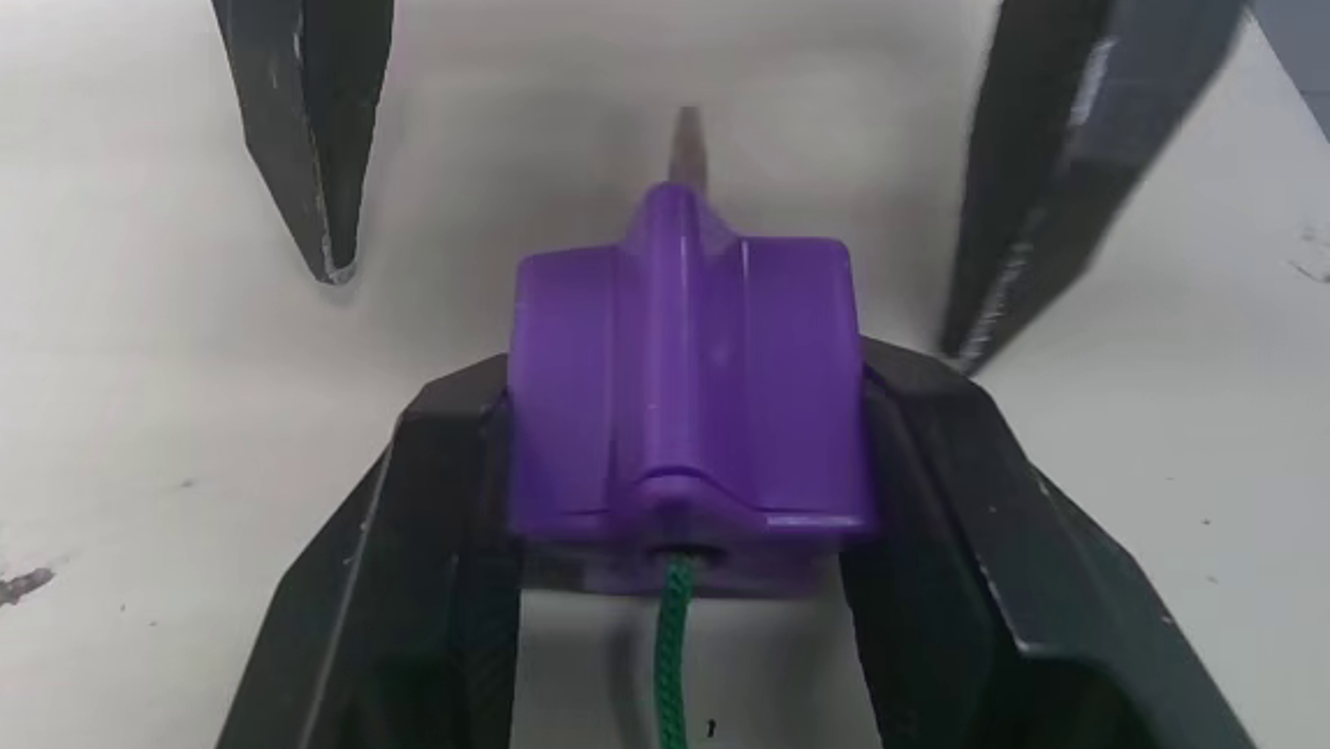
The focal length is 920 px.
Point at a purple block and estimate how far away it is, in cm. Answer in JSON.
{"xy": [687, 395], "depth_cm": 7.2}
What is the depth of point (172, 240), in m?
0.112
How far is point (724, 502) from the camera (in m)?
0.069
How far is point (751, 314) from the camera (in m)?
0.082
